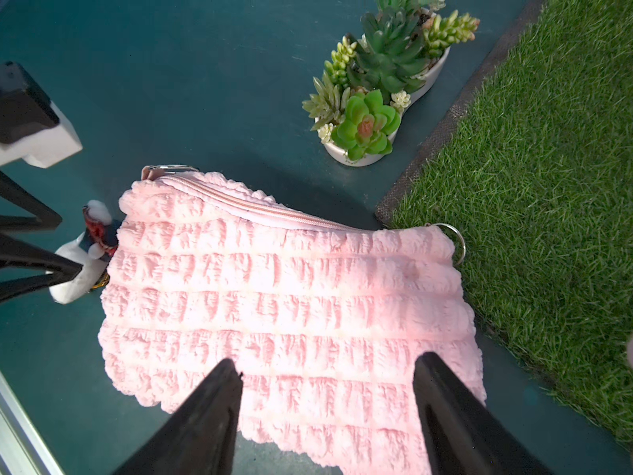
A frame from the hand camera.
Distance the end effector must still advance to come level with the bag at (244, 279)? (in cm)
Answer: approx. 10.3 cm
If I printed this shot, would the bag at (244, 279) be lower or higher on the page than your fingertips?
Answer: higher
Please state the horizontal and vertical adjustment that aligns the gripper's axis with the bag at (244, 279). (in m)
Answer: left 0.063 m, then down 0.036 m
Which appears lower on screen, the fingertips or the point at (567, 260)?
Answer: the fingertips
